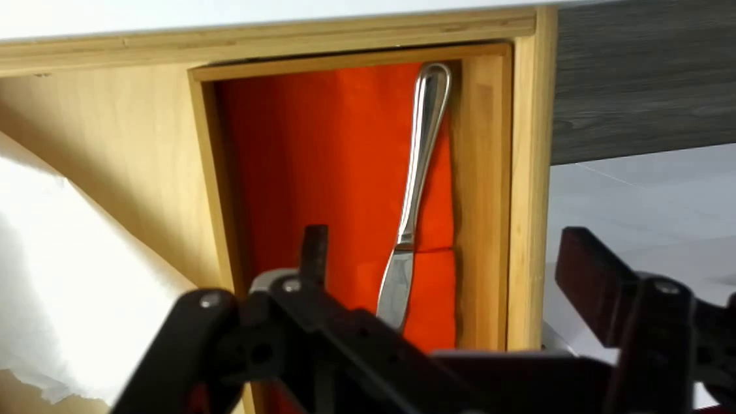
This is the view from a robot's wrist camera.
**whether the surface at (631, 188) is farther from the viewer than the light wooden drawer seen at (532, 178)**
Yes

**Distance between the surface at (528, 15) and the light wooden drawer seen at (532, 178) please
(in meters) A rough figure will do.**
About 0.08 m

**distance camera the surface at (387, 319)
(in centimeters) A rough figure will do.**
About 33 cm

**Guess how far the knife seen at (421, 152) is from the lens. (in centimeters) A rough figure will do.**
About 30 cm

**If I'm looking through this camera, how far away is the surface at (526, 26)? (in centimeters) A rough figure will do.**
About 22 cm

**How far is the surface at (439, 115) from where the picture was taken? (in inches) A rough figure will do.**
About 12 in

